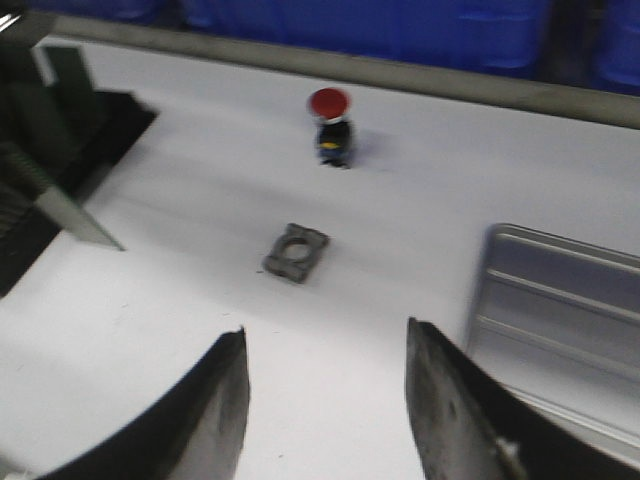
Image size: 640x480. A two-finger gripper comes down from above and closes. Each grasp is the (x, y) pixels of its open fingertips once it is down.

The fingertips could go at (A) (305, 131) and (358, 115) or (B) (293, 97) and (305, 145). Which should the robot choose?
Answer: A

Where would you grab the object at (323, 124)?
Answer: [[302, 129], [362, 119]]

